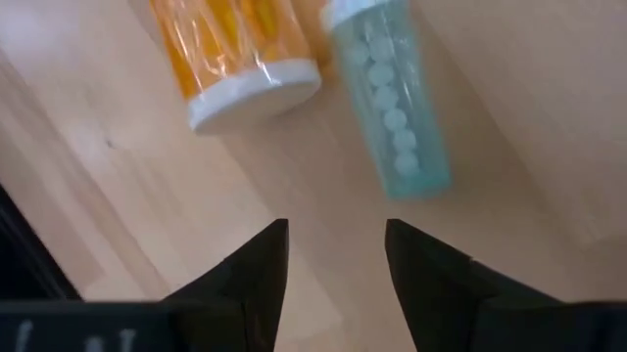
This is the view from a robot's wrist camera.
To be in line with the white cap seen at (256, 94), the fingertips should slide 2.7 cm to the left.
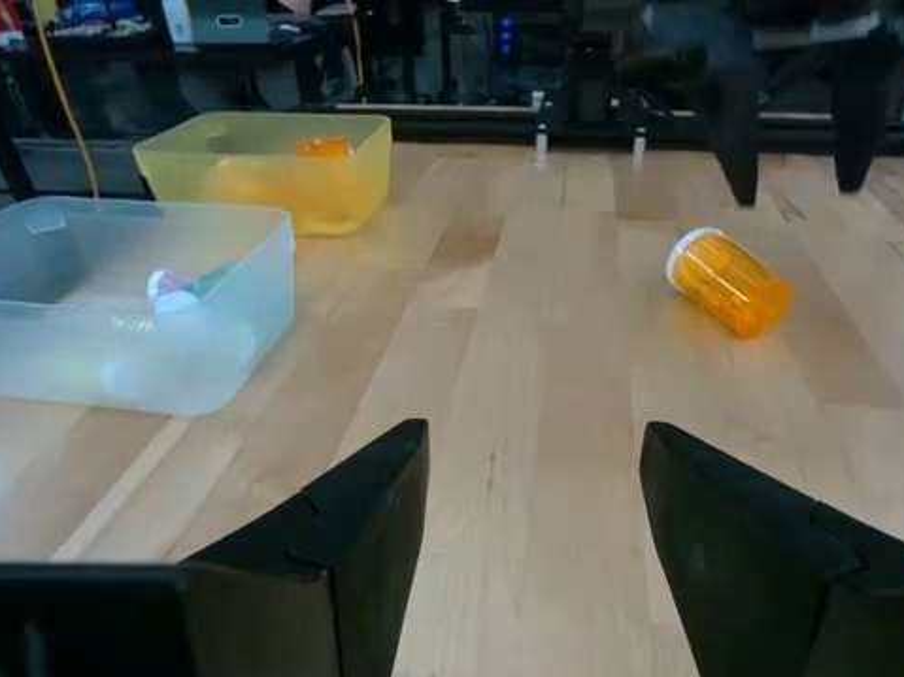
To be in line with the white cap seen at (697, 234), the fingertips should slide 12.5 cm to the right.
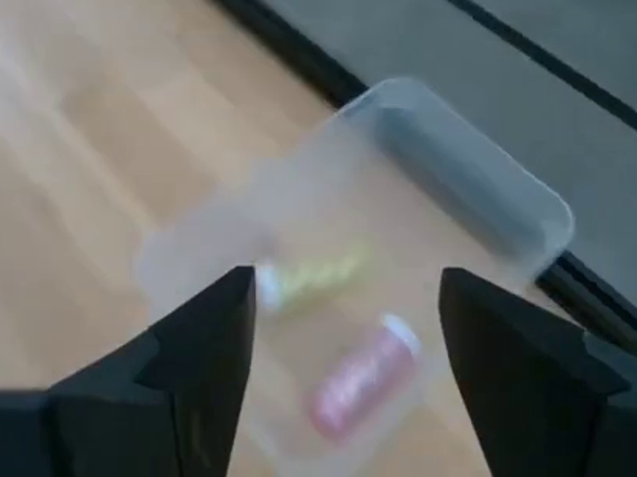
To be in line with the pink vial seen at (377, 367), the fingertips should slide 3.0 cm to the right.
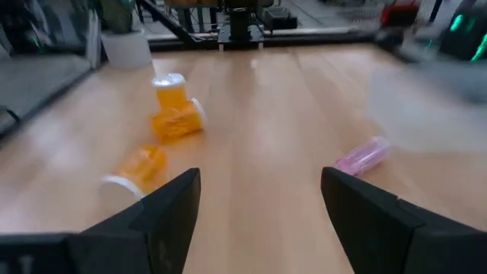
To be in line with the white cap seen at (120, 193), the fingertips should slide 12.6 cm to the left.
